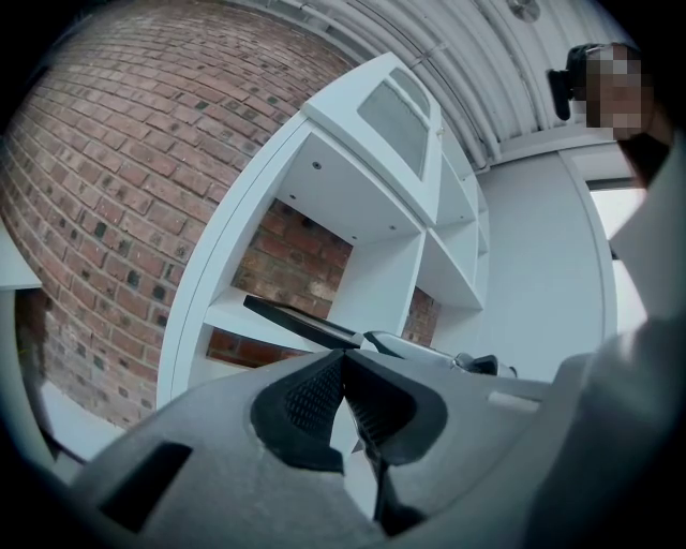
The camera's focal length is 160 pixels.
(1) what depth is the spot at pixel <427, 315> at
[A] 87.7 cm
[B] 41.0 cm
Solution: A
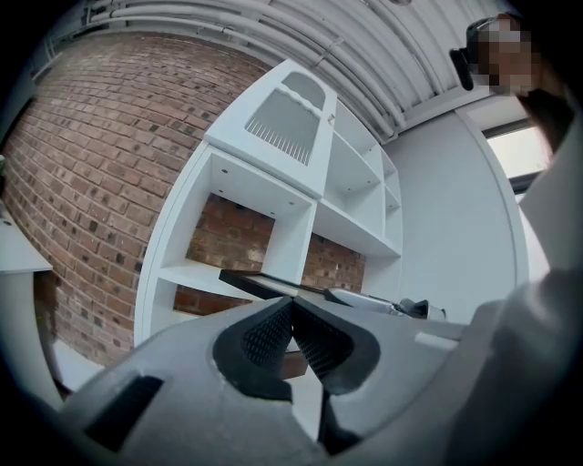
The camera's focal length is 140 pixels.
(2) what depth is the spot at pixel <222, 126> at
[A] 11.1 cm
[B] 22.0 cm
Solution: B
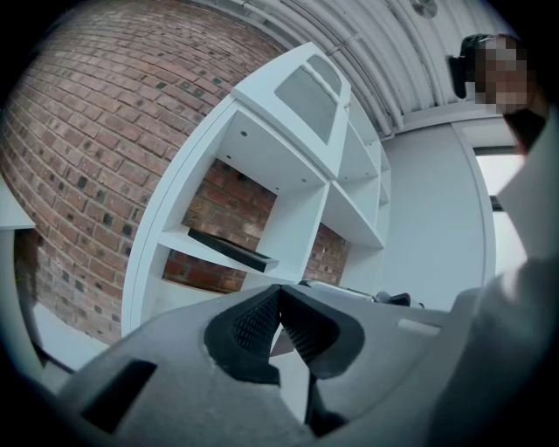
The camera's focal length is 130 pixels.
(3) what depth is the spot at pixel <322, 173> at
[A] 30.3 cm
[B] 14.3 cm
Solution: A
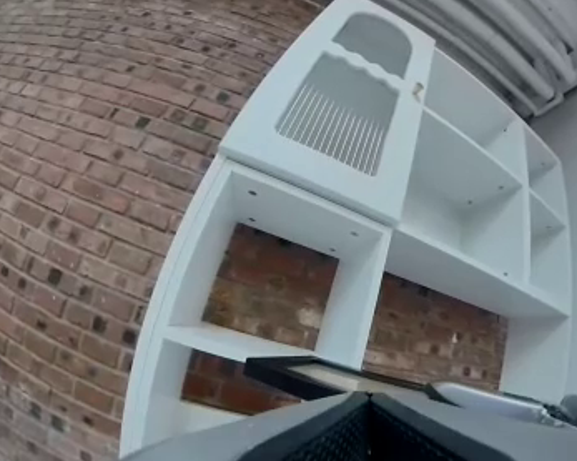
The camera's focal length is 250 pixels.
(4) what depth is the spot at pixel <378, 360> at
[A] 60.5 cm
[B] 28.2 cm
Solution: A
